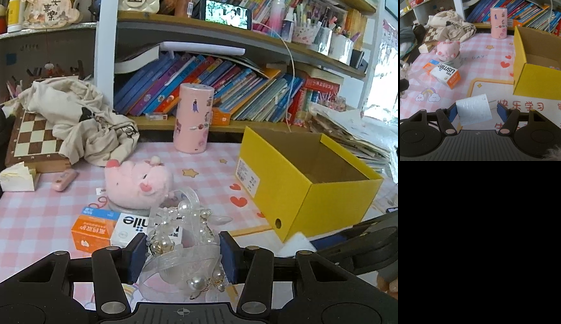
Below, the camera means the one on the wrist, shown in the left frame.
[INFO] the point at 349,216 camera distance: 0.40 meters.
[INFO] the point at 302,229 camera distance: 0.36 meters.
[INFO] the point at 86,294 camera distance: 0.23 meters.
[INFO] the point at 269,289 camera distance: 0.07 meters.
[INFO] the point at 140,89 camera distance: 0.64 meters.
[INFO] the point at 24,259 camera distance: 0.25 meters.
